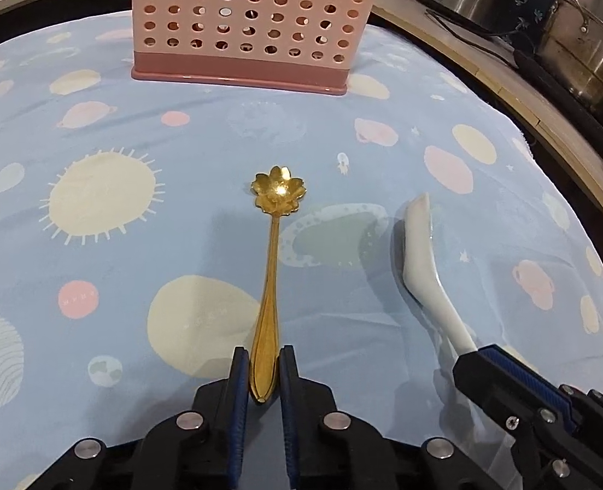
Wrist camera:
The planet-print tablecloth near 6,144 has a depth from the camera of 0.16 metres.
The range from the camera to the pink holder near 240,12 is 0.20 metres.
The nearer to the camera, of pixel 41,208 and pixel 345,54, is pixel 41,208.
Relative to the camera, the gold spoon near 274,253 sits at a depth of 0.16 metres.
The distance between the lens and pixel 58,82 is 0.21 metres.
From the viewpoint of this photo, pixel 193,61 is 0.23 metres away.
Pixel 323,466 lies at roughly 0.06 metres from the camera.
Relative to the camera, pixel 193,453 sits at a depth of 0.07 metres.
